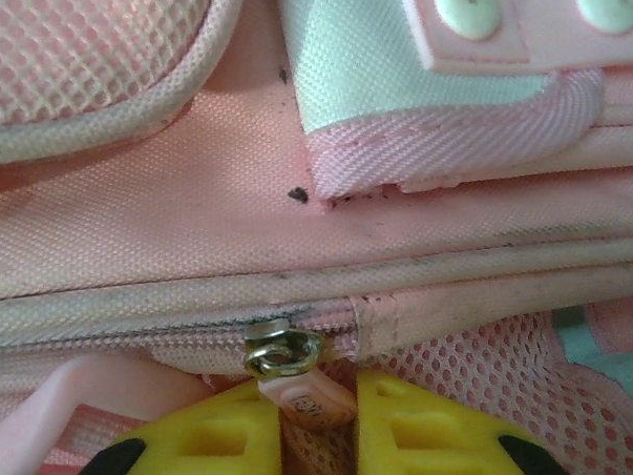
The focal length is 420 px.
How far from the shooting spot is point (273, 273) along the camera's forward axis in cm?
8.6

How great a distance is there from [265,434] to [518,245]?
2.80 inches

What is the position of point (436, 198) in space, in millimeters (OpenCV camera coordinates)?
(28, -9, 99)

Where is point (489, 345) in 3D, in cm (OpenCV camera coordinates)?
(5.0, 3.1, 11.9)

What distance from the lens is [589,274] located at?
0.106 meters

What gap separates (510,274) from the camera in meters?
0.100

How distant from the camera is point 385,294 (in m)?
0.091

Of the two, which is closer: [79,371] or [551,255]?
[79,371]

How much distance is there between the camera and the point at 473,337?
0.117 metres

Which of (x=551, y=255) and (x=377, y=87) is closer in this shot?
(x=377, y=87)

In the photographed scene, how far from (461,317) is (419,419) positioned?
1.45 inches

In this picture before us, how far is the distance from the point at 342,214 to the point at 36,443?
72mm

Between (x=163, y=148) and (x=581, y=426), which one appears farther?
(x=581, y=426)

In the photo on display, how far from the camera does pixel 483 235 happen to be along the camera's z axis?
0.096m

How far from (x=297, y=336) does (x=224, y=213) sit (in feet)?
0.098

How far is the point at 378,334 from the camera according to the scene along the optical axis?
0.091 metres

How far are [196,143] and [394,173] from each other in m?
0.044

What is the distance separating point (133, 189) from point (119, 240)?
0.012 metres

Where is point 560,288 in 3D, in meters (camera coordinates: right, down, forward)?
(0.061, 0.013, 0.104)

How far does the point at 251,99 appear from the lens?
0.304 ft

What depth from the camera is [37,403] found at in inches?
2.86
